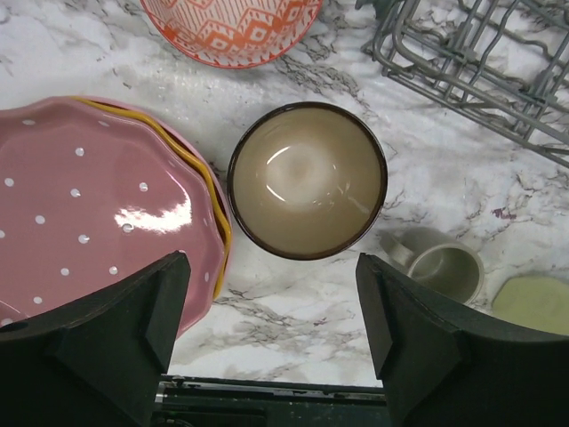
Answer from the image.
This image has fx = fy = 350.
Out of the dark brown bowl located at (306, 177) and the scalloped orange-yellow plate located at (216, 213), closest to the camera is the scalloped orange-yellow plate.
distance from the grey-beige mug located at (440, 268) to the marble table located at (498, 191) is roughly 89 mm
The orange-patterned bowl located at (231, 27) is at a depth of 253 mm.
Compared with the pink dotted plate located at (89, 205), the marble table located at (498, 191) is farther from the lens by 76 mm.
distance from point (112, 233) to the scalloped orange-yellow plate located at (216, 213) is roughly 78 mm
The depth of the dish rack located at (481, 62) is 279 mm.
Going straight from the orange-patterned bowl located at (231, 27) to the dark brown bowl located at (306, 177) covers 129 mm.
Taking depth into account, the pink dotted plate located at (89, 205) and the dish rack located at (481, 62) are 322 mm apart.
